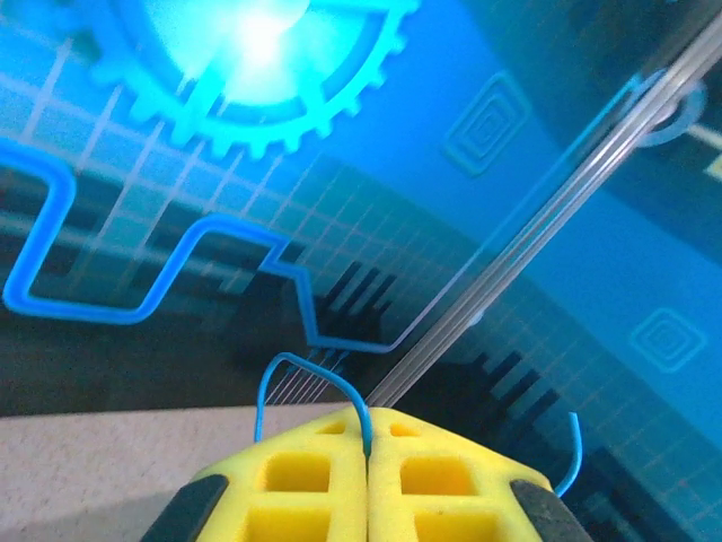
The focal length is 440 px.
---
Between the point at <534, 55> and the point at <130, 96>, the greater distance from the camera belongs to the point at <534, 55>.
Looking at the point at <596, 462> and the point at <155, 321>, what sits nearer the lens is the point at <155, 321>.
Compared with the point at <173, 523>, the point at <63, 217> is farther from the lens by 30.0 centimeters.
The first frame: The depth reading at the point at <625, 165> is 71.6 centimeters.
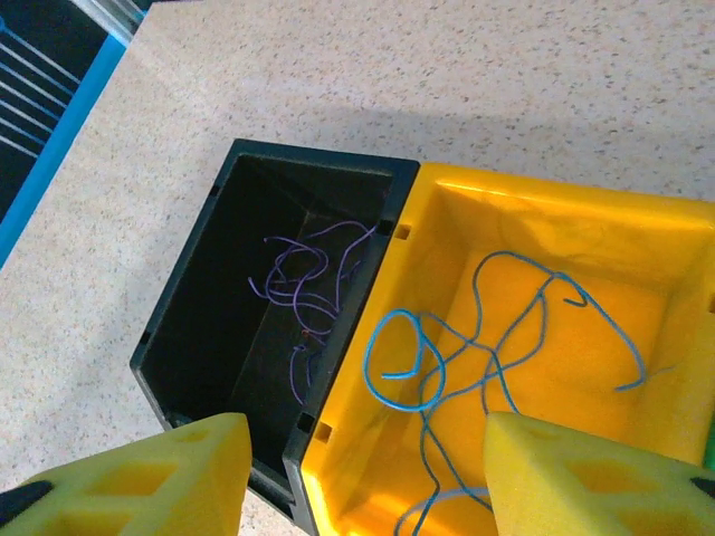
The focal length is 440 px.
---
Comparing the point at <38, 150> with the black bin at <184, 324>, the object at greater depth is the point at <38, 150>.
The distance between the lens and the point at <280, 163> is 23.8 centimeters.
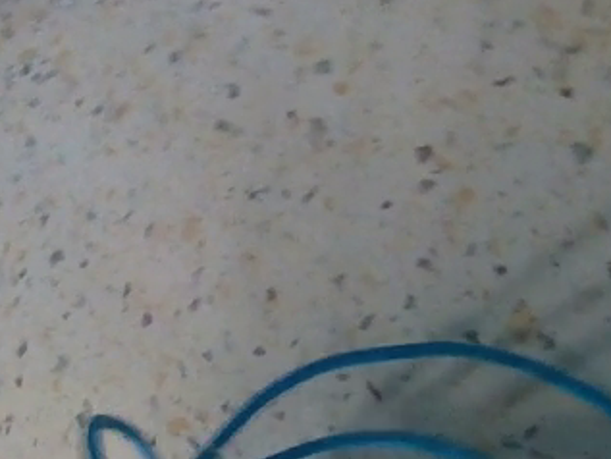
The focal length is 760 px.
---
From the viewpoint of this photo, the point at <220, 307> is 11.7 centimeters away.
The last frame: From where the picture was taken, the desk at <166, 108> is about 12.9 centimeters away.
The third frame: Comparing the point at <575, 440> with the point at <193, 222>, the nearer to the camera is the point at <575, 440>.
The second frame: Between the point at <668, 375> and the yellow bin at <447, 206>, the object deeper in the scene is the yellow bin at <447, 206>.
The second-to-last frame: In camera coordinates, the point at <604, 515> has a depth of 5.5 centimeters.
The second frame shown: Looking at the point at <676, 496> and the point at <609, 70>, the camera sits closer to the point at <676, 496>.
